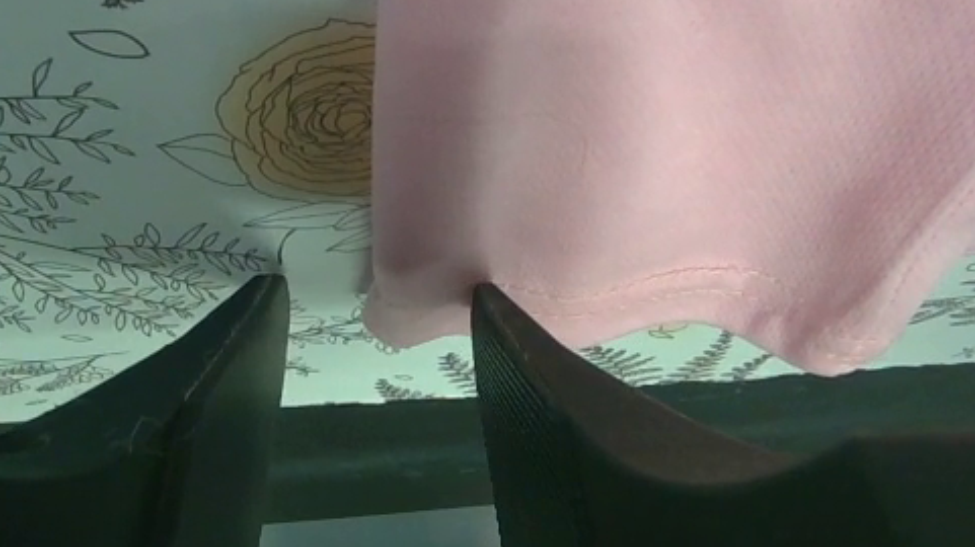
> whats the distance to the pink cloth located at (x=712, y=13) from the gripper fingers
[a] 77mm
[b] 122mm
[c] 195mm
a
